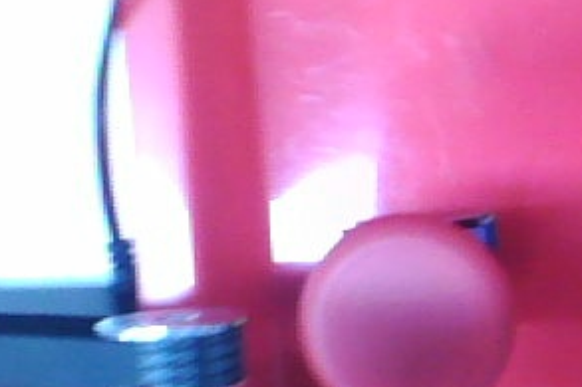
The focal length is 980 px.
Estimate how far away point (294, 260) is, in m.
0.25
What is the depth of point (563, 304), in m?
0.24
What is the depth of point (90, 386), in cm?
18.5
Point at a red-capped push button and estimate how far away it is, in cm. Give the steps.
Location: (406, 314)
Opposite edges: (298, 319), (511, 319)
Span in pixels = 511 − 298 = 213 px
Real span ≈ 3.8 cm
Distance = focal length × real span / span in pixels = 980 × 3.8 / 213 = 17.5 cm
